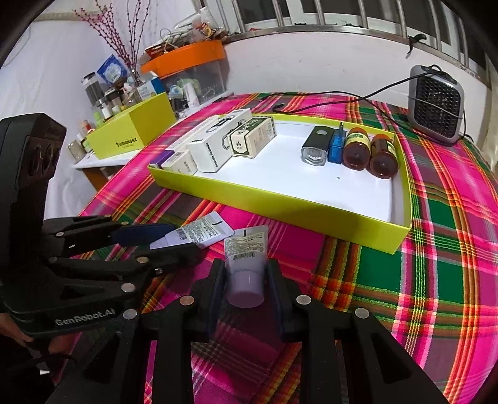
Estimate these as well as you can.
more distant: the yellow box or the yellow tray	yellow box
distance from camera to the small flashlight (mm)	181
the lavender tube depth (mm)	109
the small flashlight at x=316, y=149 to the lavender tube at x=246, y=264 dist (mm)	139
required jaw opening for the lavender tube (mm)	24
the yellow box at x=134, y=130–the yellow tray at x=311, y=214 distance (mm)	416
